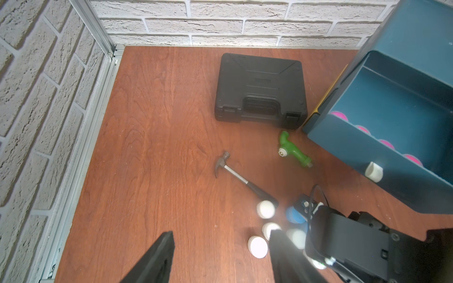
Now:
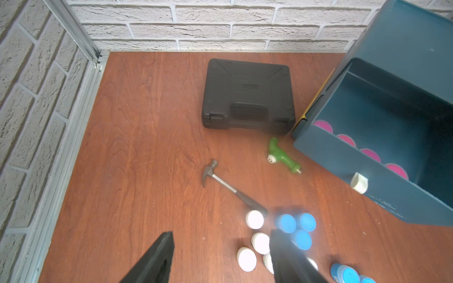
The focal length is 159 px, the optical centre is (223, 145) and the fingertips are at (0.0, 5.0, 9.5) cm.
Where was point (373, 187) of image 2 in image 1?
[388, 176]
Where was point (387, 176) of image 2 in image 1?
[403, 165]
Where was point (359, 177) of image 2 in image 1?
[374, 166]
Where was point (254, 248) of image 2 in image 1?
[265, 237]
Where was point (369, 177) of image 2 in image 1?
[384, 166]
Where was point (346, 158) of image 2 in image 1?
[363, 147]
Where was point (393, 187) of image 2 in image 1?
[409, 175]
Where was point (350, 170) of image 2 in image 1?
[365, 160]
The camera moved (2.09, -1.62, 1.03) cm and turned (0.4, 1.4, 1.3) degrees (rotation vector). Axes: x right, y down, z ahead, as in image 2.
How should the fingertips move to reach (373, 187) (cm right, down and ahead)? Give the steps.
Match in image 1: (388, 176)
Lens distortion: small
With the camera's turn undone = (388, 176) rotated by (-0.4, -1.4, -1.3) degrees = (381, 173)
Shift in y = 173 - 187 = -14 px
Pixels from centre = 173 - 145 = 28 px
Depth = (focal length * move down - pixels from centre * move ahead) / shift = (159 * (-1.62) - 28 * 1.03) / (-14) = (-257.58 - 28.84) / (-14) = -286.42 / (-14) = 20.5 cm
Right of the camera ≈ 19.4 cm
Down from the camera ≈ 5.0 cm
From the fingertips = (right, down, depth) - fingertips = (19.4, 5.0, 20.5) - (0.0, 5.0, 9.5) = (19.4, 0.0, 11.0) cm
If I closed now, would that point be between the fingertips? no
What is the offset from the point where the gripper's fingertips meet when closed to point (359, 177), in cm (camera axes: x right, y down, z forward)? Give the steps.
Match in image 1: (374, 166)
Lens distortion: small
With the camera's turn undone = (374, 166) rotated by (-0.4, -1.4, -1.3) degrees = (367, 163)
Shift in y = 163 - 177 = -14 px
Pixels from centre = 163 - 145 = 18 px
Depth = (focal length * move down - pixels from centre * move ahead) / shift = (159 * (-1.62) - 18 * 1.03) / (-14) = (-257.58 - 18.54) / (-14) = -276.12 / (-14) = 19.7 cm
Right of the camera ≈ 17.0 cm
Down from the camera ≈ 3.6 cm
From the fingertips = (right, down, depth) - fingertips = (17.0, 3.6, 19.7) - (0.0, 5.0, 9.5) = (17.0, -1.4, 10.2) cm
If I closed now, would that point be between the fingertips? no
